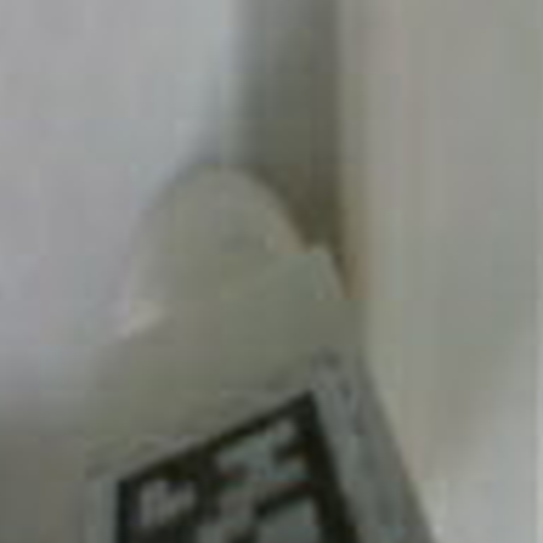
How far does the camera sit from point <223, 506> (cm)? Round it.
8cm
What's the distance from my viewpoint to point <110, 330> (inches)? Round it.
5in
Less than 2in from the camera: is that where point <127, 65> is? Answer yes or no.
no
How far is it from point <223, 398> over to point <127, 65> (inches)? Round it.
2in
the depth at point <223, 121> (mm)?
136mm
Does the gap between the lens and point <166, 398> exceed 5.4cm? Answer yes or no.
yes
